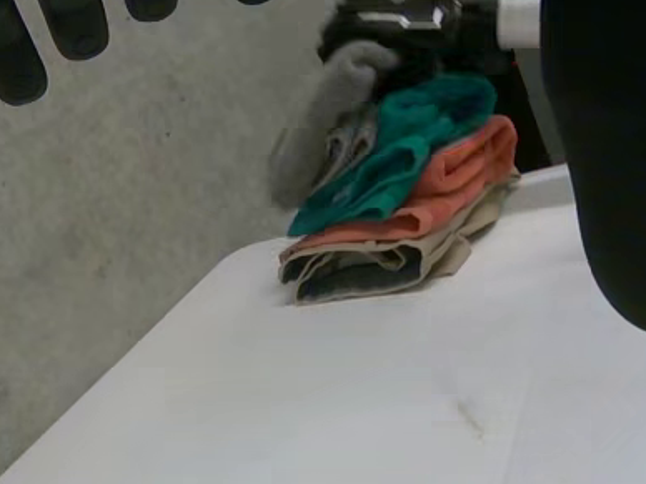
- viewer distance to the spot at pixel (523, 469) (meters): 0.385
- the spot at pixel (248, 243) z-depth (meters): 1.085
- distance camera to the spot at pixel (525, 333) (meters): 0.503
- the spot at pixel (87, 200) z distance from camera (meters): 0.832
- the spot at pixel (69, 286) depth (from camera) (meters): 0.786
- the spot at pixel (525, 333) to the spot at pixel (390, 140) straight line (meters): 0.214
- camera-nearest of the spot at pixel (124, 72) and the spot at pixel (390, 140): spot at pixel (390, 140)
